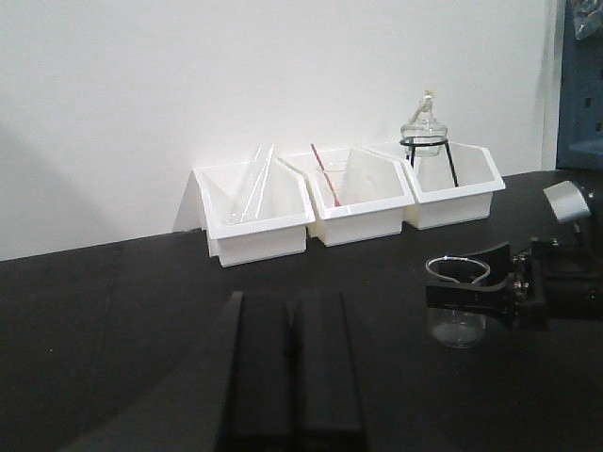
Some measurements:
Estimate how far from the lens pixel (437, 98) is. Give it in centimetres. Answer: Depth: 94.2 centimetres.
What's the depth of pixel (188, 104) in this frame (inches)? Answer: Around 31.9 inches.
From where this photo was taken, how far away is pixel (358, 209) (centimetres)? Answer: 69.7 centimetres from the camera.
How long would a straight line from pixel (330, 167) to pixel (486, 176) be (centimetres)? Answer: About 28.1 centimetres.
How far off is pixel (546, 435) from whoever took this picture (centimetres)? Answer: It's roughly 33.4 centimetres from the lens.
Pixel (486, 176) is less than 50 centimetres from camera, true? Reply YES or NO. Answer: NO
